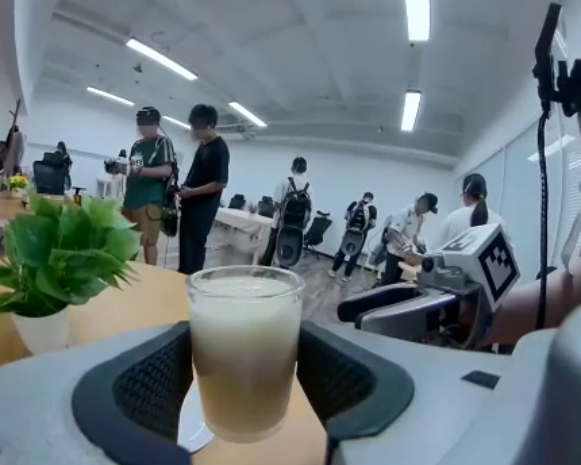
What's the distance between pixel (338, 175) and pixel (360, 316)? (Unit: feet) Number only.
17
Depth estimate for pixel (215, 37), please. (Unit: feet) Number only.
8
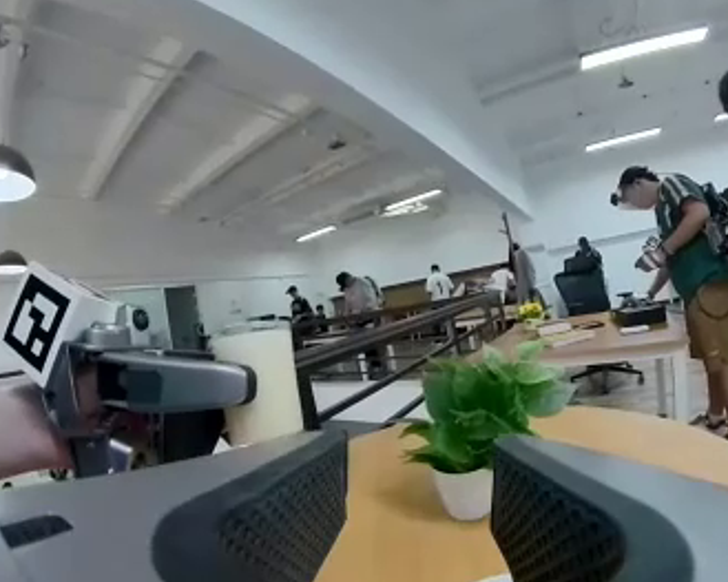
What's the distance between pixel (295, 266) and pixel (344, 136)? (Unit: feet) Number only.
9
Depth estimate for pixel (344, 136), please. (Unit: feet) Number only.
14
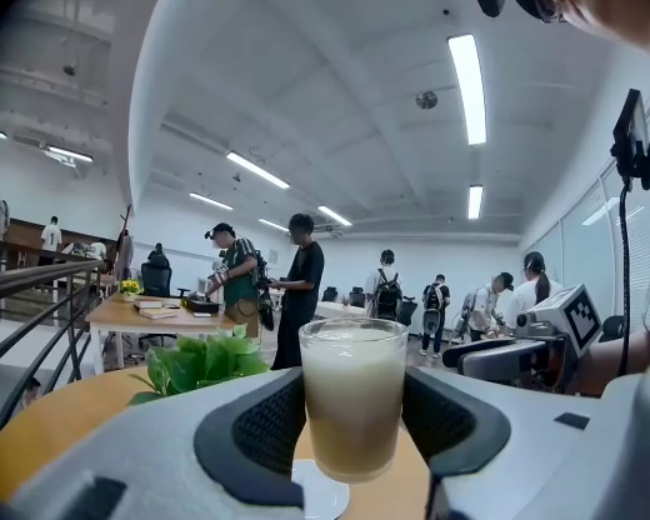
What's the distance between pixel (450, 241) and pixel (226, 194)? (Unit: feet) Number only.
22
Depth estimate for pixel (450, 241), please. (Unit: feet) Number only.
14
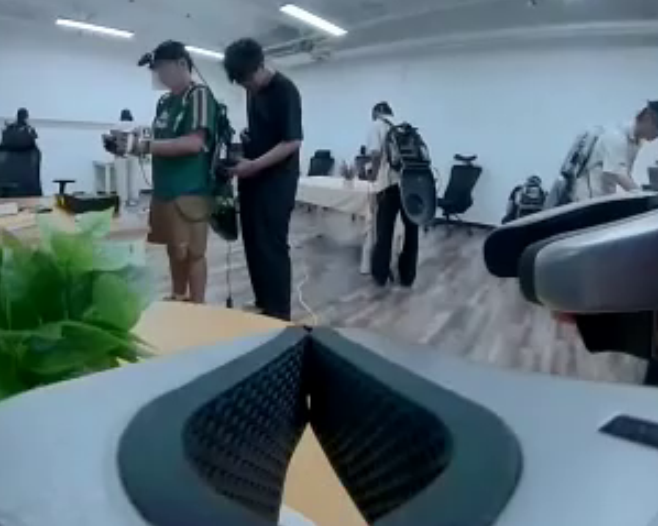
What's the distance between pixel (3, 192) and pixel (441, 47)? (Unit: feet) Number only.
19
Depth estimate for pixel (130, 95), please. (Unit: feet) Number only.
17
